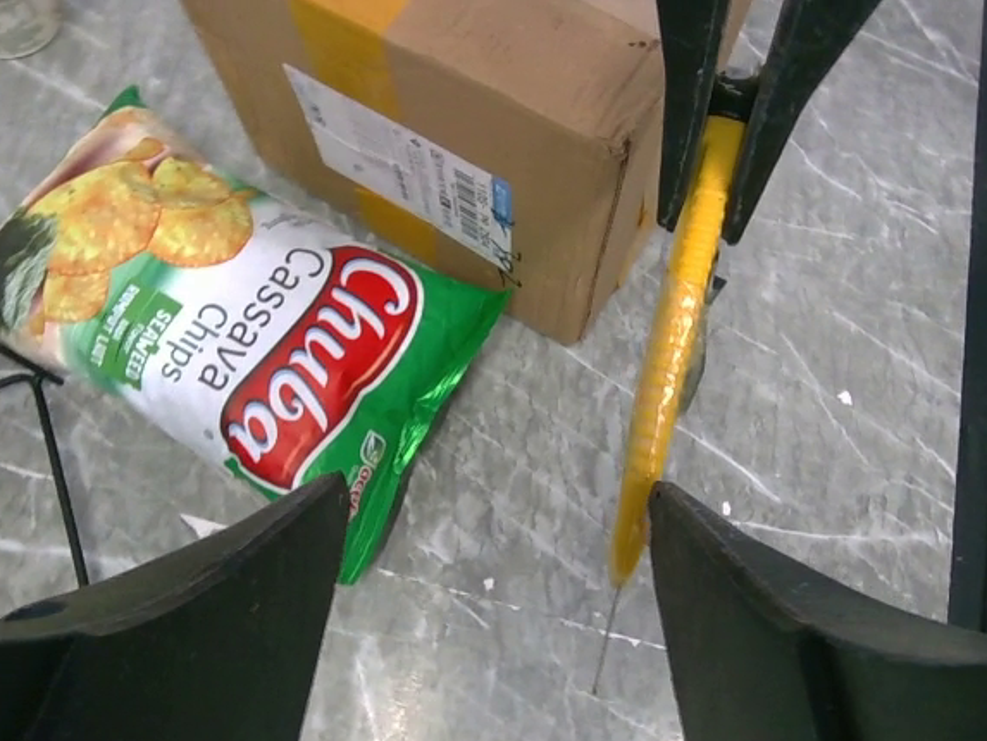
If the green chip bag near (297, 352) were nudged toward the picture's centre line, which way would it travel, left or right?
A: left
B: right
Answer:
B
Imagine arms parked at each side of the frame. Which arm, right or left, would need to stretch more to reach the green chip bag near (297, 352)?
A: left
B: right
Answer:
B
